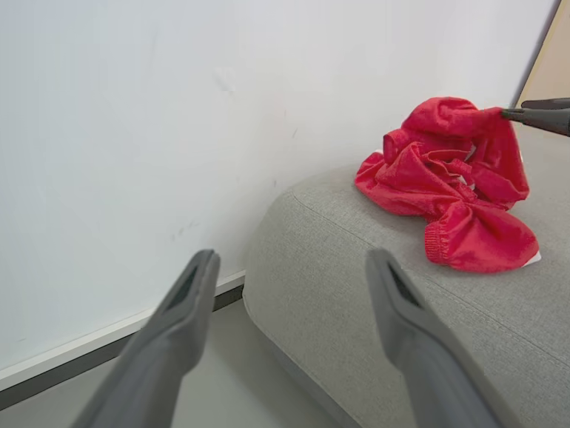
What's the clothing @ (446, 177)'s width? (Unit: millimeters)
Approximately 206 mm.
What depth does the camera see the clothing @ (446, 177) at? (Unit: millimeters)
Approximately 400 mm.
